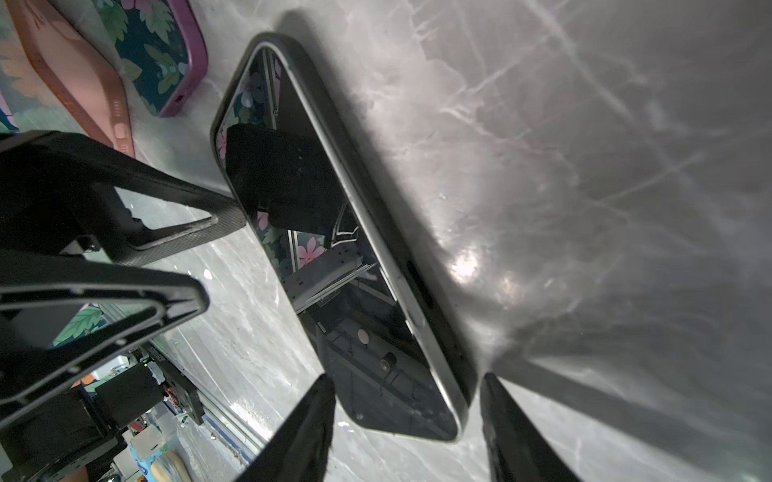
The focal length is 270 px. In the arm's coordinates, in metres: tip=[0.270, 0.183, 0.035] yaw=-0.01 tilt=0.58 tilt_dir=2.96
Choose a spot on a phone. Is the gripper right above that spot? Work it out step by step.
Phone: pixel (371, 318)
Spot straight below the gripper: (410, 370)
Error right in the picture ≈ -0.018 m
Error up in the picture ≈ 0.014 m
Picture right, in the arm's axes = (cos(yaw), sin(yaw)) = (cos(-0.01), sin(-0.01)) = (1.000, -0.010)
Picture up, in the arm's axes = (-sin(yaw), cos(yaw)) = (0.010, 1.000)
Move = error right × picture right + error up × picture up = -0.018 × (1.000, -0.010) + 0.014 × (0.010, 1.000) = (-0.018, 0.014) m
Goal = tip + move = (0.270, 0.183) + (-0.018, 0.014) = (0.252, 0.197) m
Length of the move = √((-0.018)² + 0.014²) = 0.023 m
Lined up (within 0.02 m)? 0.023 ≥ 0.02, so no
